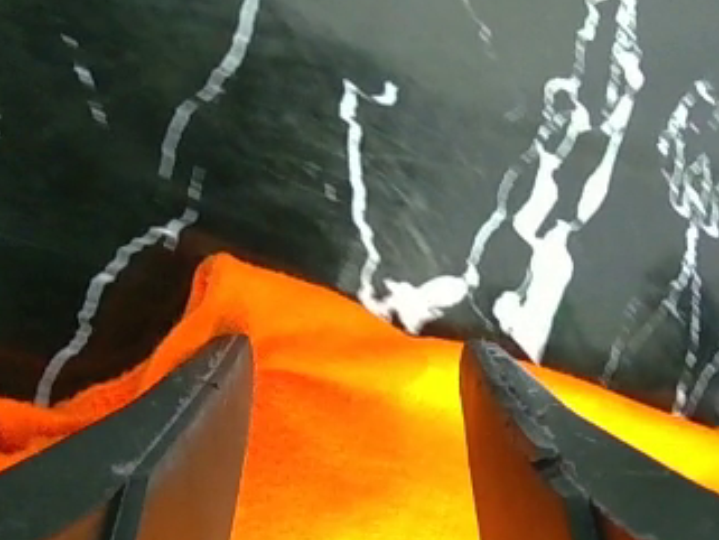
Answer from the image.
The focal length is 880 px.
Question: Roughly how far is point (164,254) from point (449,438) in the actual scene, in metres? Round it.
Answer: Around 0.07 m.

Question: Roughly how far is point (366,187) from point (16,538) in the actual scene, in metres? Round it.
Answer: Around 0.11 m.

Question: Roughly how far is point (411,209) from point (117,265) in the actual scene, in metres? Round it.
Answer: Around 0.06 m.

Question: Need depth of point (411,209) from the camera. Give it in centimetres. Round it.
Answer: It's roughly 17 cm from the lens.

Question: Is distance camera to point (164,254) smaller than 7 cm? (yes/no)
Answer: no

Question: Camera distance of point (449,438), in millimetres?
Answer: Roughly 182 mm.

